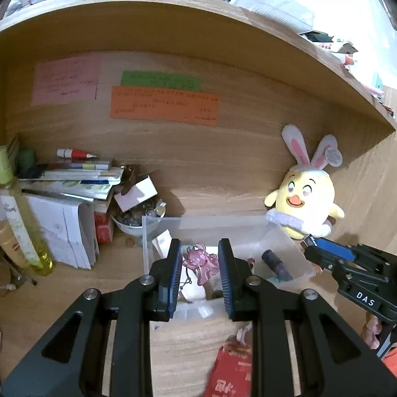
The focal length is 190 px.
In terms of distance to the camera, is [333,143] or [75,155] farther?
[333,143]

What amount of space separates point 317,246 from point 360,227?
0.284 metres

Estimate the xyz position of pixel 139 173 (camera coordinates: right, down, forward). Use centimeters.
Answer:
(-12.3, -5.1, 37.2)

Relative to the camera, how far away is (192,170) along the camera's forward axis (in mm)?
402

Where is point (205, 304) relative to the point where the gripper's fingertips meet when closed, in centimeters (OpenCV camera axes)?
(0.6, 8.6, 5.9)

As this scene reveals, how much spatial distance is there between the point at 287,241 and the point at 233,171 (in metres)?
0.201

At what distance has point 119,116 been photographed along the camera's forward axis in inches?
11.85

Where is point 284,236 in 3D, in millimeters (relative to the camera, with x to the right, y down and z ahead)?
(164, 74, 328)

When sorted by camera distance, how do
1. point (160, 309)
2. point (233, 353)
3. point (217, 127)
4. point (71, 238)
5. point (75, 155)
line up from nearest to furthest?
point (160, 309) < point (233, 353) < point (71, 238) < point (75, 155) < point (217, 127)

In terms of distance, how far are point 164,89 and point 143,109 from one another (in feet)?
0.179

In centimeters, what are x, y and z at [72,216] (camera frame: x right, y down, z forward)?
(-16.4, 2.4, 20.5)

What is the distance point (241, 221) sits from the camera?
1.167 feet

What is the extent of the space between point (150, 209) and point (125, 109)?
0.637ft

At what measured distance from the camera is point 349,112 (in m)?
0.325

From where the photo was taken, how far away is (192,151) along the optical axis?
0.378 meters

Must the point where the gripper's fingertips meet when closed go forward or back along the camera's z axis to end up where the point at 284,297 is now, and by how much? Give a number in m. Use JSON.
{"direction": "back", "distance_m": 0.063}

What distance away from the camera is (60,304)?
19.3cm

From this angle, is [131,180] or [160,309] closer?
[160,309]

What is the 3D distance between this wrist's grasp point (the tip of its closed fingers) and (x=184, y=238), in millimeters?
216

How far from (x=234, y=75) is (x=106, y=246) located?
1.365 ft

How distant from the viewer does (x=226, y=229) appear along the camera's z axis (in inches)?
14.05

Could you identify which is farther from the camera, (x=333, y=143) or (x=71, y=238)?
(x=333, y=143)

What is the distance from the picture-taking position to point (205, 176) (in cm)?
41.9

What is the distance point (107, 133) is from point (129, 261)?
0.790 feet

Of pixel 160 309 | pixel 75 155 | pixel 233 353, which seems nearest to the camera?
pixel 160 309

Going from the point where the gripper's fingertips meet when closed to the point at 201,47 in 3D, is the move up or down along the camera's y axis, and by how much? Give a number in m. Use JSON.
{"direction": "up", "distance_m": 0.261}

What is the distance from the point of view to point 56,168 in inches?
9.96
